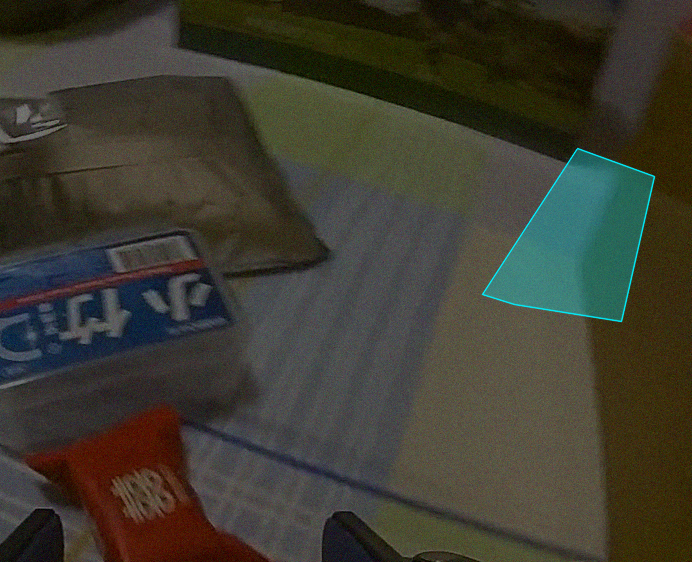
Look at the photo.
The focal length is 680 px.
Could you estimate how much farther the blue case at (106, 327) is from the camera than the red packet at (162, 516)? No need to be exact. About 3 cm.
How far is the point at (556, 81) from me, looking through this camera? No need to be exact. About 40 cm.
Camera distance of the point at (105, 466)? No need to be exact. About 17 cm.
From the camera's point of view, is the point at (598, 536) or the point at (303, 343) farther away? The point at (303, 343).
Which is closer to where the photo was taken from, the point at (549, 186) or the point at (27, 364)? The point at (27, 364).
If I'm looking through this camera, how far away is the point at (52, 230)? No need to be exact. About 22 cm.
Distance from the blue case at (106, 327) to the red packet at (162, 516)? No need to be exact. About 6 cm.
